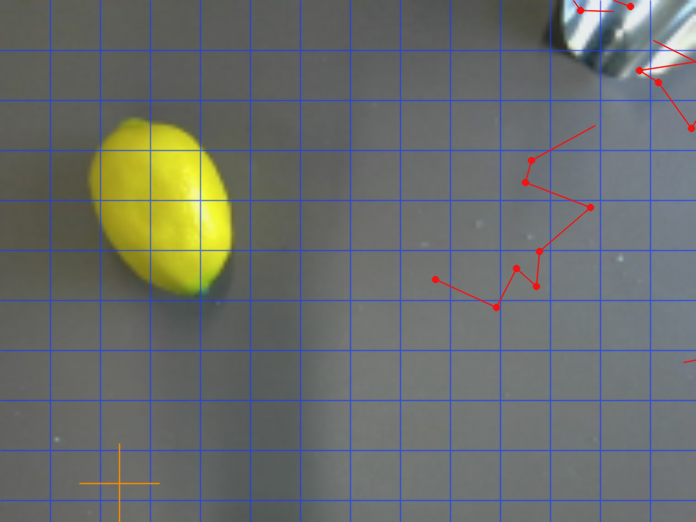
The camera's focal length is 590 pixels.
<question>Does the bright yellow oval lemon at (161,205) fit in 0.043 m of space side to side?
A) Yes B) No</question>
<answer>B)</answer>
